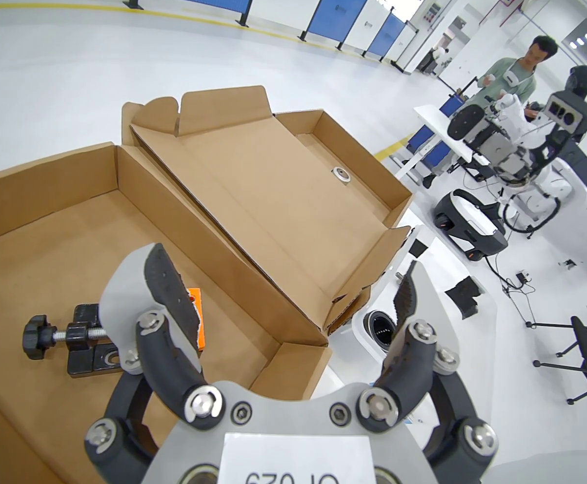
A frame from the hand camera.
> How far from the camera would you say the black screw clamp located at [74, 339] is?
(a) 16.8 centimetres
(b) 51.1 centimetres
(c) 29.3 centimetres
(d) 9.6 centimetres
a
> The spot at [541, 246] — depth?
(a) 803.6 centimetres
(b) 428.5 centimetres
b
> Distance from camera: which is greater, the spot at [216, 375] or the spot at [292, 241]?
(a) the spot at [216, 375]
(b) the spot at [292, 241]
b
